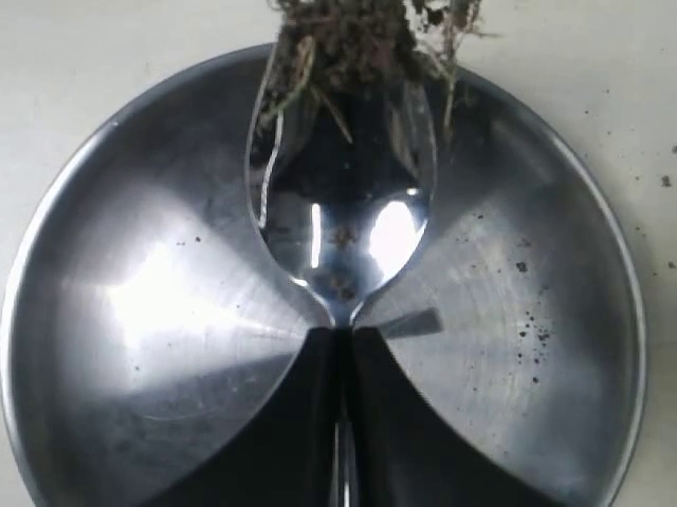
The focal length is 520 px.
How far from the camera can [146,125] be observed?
16.3 centimetres

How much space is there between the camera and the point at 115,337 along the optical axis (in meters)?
0.171

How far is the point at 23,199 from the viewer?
17.3 cm

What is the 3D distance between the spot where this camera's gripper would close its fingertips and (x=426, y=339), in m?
0.066

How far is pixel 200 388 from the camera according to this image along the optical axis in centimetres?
17.5

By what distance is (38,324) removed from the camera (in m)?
0.162

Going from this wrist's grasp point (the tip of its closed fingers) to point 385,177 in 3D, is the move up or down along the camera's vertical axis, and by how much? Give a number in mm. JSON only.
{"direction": "up", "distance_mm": 42}

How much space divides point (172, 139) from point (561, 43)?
0.134 metres

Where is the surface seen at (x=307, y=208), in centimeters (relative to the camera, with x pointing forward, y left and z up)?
(10.6, 0.6, 0.4)

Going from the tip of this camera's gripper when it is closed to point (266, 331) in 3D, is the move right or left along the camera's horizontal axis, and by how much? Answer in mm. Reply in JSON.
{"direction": "left", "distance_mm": 25}

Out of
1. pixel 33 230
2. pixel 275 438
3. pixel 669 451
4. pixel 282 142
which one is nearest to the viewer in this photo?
pixel 275 438

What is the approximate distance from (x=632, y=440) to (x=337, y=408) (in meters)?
0.122

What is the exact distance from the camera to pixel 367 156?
0.103m

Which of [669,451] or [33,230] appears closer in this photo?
[33,230]

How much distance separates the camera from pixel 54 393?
16.4 cm

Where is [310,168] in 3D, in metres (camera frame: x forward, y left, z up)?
(0.104, 0.005, 0.012)

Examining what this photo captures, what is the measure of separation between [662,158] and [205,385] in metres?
0.174

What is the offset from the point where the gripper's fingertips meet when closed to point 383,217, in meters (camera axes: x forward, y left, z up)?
(-0.014, -0.008, 0.034)

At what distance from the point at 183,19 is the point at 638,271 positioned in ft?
0.580

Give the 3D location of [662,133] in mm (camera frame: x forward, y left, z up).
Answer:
(182, -113, 33)

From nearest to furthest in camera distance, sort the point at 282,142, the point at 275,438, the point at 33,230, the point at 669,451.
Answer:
1. the point at 275,438
2. the point at 282,142
3. the point at 33,230
4. the point at 669,451

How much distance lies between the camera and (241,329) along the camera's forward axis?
0.574ft

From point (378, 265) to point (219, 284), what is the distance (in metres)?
0.082

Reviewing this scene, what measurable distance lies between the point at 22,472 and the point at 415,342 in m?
0.128

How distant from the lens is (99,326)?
170 millimetres

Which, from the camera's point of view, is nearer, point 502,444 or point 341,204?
point 341,204

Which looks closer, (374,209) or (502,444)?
(374,209)
